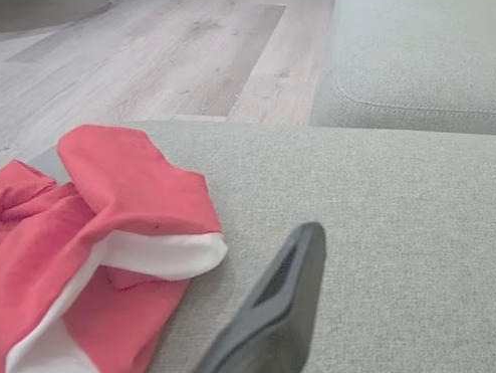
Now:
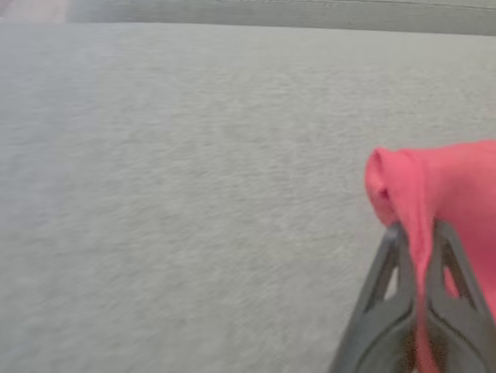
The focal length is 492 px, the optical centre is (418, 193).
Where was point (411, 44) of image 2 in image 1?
out of view
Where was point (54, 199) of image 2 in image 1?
[390, 226]
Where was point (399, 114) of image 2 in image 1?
out of view
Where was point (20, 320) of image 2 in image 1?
[393, 282]
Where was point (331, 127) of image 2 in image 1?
out of view
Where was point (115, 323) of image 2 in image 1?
[441, 289]
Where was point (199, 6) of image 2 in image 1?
[411, 117]
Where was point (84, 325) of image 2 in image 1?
[426, 288]
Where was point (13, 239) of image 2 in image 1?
[377, 244]
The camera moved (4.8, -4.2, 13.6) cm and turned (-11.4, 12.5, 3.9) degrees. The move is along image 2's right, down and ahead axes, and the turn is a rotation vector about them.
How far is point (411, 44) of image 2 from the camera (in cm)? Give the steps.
In image 1: out of view, so can't triangulate
Depth by eye ~ 34.2 cm
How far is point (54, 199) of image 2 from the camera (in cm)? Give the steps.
In image 1: (390, 226)
Lens distortion: too large to triangulate
Depth by eye ~ 18.4 cm
